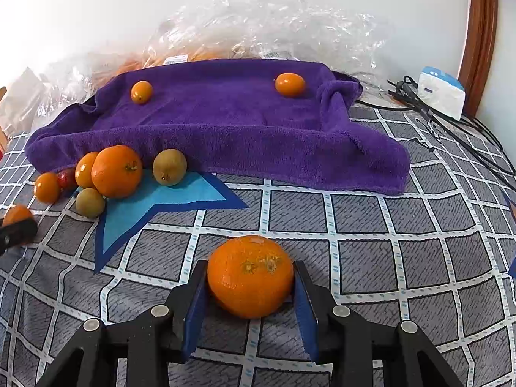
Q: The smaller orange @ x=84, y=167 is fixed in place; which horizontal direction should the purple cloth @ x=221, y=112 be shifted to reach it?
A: Left
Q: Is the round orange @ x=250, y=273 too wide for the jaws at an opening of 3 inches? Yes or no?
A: No
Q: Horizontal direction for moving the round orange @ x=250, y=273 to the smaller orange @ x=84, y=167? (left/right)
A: Left
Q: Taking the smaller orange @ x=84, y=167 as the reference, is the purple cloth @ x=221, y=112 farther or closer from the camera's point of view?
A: Farther
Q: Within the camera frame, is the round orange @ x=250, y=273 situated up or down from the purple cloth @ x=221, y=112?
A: Down
